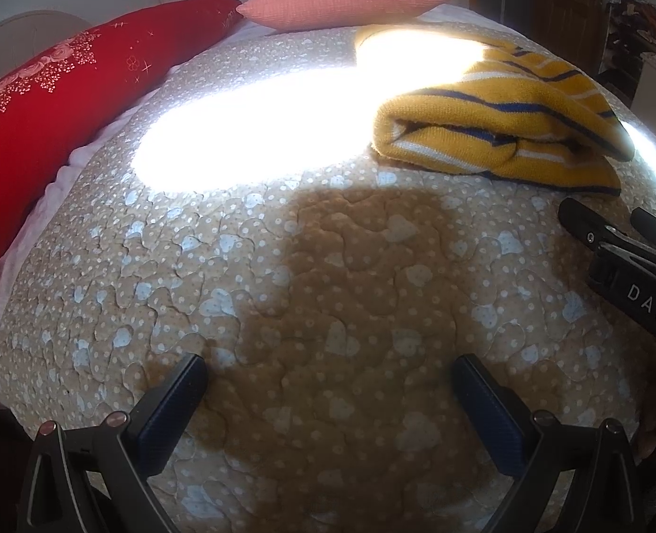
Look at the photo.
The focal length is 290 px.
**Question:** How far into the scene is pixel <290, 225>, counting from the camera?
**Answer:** 0.151 m

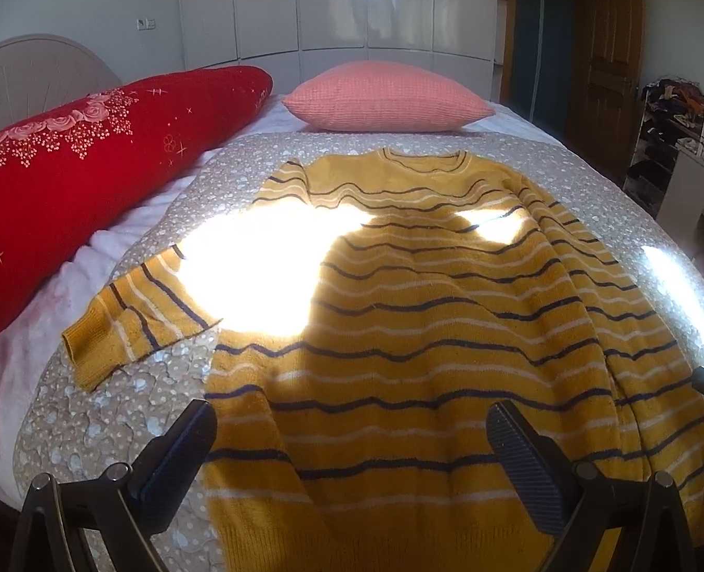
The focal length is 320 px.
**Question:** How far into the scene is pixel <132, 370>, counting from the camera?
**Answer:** 0.196 m

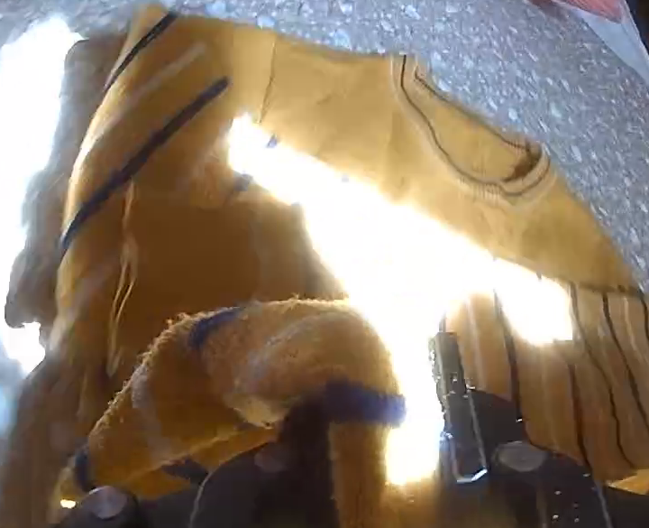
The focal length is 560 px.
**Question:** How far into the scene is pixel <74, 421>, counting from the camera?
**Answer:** 0.182 m

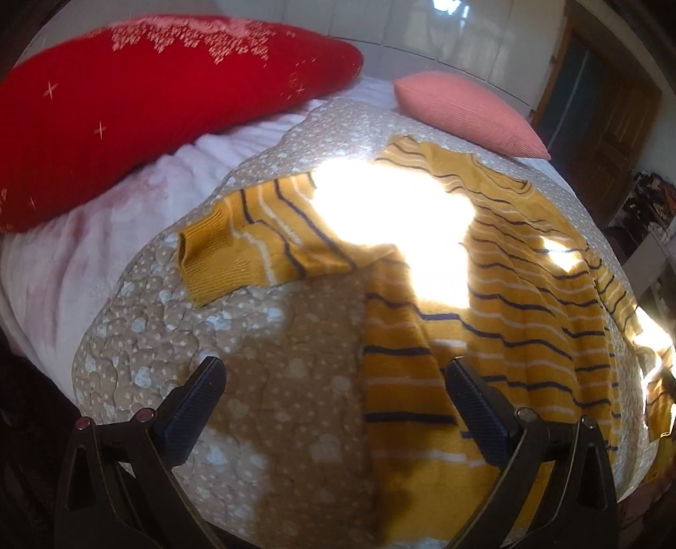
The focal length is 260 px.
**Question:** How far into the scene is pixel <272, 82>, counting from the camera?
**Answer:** 0.319 m

